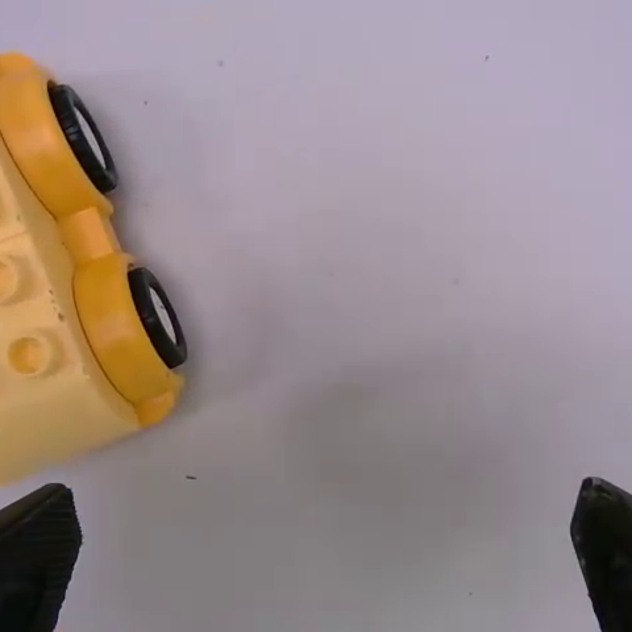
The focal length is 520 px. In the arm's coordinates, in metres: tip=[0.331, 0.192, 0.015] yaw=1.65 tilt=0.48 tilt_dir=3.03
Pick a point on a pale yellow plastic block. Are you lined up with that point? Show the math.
Pale yellow plastic block: at (19, 394)
Spot straight below the gripper: (306, 449)
Offset right in the image ≈ -0.060 m
Offset up in the image ≈ 0.021 m
Image right, in the arm's axes = (cos(yaw), sin(yaw)) = (cos(1.65), sin(1.65)) = (-0.079, 0.997)
Image up, in the arm's axes = (-sin(yaw), cos(yaw)) = (-0.997, -0.079)
Move = offset right · image right + offset up · image up = -0.060 · (-0.079, 0.997) + 0.021 · (-0.997, -0.079) = (-0.016, -0.061) m
Goal = tip + move = (0.331, 0.192) + (-0.016, -0.061) = (0.315, 0.131) m
Distance to move = √((-0.016)² + (-0.061)²) = 0.063 m
Lined up (within 0.02 m)? 0.063 ≥ 0.02, so no
